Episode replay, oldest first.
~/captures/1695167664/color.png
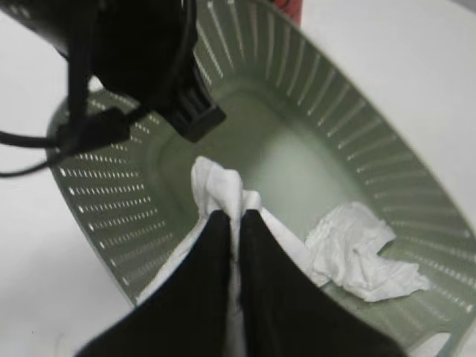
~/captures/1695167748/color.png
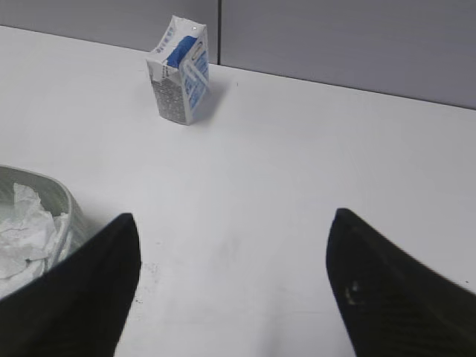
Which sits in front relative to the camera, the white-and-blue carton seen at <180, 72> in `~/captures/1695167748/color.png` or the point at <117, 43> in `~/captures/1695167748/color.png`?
Between the point at <117, 43> in `~/captures/1695167748/color.png` and the white-and-blue carton seen at <180, 72> in `~/captures/1695167748/color.png`, the nearer to the camera turns out to be the white-and-blue carton seen at <180, 72> in `~/captures/1695167748/color.png`.
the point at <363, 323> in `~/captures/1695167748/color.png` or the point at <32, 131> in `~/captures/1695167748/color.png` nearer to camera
In the comparison between the point at <363, 323> in `~/captures/1695167748/color.png` and the point at <32, 131> in `~/captures/1695167748/color.png`, the closer to the camera is the point at <363, 323> in `~/captures/1695167748/color.png`.
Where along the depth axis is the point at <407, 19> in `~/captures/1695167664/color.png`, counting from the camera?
From where the picture was taken, the point at <407, 19> in `~/captures/1695167664/color.png` is about 35.6 centimeters away.
